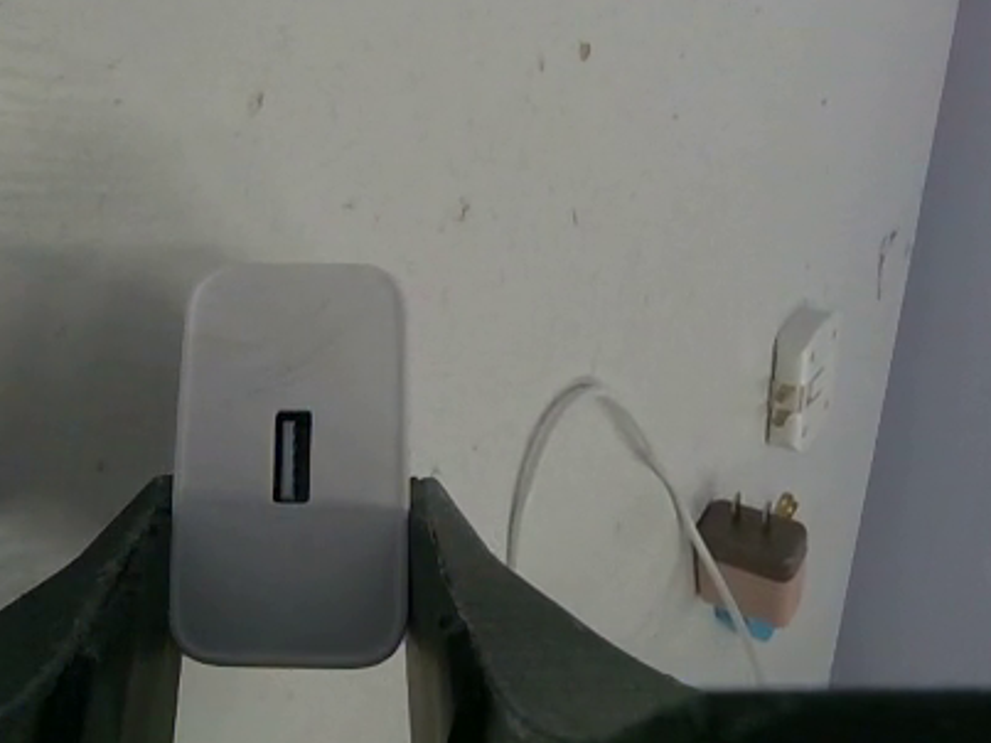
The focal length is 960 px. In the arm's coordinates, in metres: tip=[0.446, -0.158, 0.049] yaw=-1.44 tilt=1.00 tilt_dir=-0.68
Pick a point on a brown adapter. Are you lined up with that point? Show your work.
Brown adapter: pixel (751, 557)
Spot straight below the gripper: (149, 433)
Error right in the picture ~ 0.291 m
Error up in the picture ~ -0.124 m
Picture right, in the arm's axes = (cos(yaw), sin(yaw)) = (cos(-1.44), sin(-1.44)) = (0.130, -0.991)
Picture up, in the arm's axes = (-sin(yaw), cos(yaw)) = (0.991, 0.130)
Move = error right * picture right + error up * picture up = 0.291 * (0.130, -0.991) + (-0.124) * (0.991, 0.130) = (-0.085, -0.305) m
New position = tip + move = (0.446, -0.158) + (-0.085, -0.305) = (0.361, -0.463) m
Length of the move = sqrt((-0.085)**2 + (-0.305)**2) = 0.317 m
Lined up (within 0.02 m)? 0.317 >= 0.02, so no
